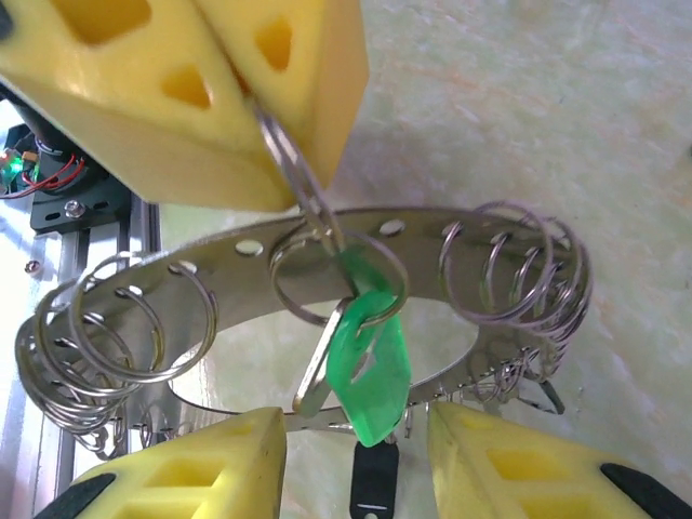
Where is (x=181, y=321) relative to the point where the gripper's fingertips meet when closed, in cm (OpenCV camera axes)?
(-4.2, -2.2, 0.9)

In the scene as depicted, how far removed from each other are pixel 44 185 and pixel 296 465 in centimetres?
28.7

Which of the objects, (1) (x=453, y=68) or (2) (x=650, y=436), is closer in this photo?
(2) (x=650, y=436)

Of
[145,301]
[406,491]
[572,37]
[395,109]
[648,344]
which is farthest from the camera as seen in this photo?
[572,37]

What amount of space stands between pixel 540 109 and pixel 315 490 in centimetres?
34.8

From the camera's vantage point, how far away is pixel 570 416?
0.230 m

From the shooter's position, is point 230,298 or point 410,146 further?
point 410,146

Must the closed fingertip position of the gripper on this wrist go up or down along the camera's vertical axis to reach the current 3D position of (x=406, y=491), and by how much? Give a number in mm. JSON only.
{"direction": "down", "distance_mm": 81}

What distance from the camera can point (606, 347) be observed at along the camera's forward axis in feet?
0.819

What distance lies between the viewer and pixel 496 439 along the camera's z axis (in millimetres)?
72

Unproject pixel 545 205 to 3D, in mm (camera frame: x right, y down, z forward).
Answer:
(145, -40, 310)

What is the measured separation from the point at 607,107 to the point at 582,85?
34 millimetres

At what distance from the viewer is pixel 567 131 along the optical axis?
1.157 feet

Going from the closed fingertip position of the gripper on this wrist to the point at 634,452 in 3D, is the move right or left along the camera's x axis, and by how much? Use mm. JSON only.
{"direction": "right", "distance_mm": 148}

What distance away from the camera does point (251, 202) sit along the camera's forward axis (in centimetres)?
6.2

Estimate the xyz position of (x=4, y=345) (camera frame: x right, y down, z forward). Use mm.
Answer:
(-219, 54, 265)

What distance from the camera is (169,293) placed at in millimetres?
95

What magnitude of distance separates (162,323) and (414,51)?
0.410 metres

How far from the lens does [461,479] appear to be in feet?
0.225

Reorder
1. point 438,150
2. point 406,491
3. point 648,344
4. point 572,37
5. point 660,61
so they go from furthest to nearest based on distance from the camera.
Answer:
point 572,37
point 660,61
point 438,150
point 648,344
point 406,491

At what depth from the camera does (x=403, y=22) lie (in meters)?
0.455

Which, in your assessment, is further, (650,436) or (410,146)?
(410,146)

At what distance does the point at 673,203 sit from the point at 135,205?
404 millimetres

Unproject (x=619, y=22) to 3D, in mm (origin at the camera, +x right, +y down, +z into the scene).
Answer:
(285, -252, 440)

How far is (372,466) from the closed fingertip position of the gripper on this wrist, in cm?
13.1

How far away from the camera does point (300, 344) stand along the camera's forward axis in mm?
258

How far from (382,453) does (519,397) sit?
3.39 inches
